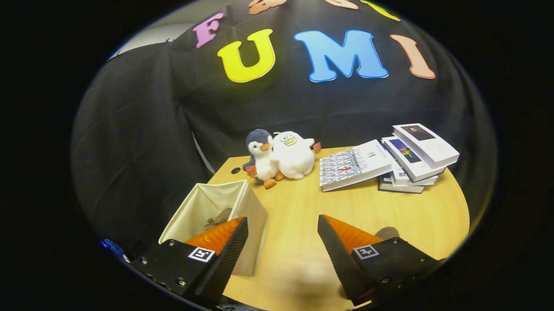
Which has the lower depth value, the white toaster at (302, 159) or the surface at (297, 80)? This photo doesn't show any white toaster.
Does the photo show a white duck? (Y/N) Y
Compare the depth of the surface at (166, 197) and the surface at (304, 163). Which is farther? Looks like the surface at (166, 197).
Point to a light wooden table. (296, 210)
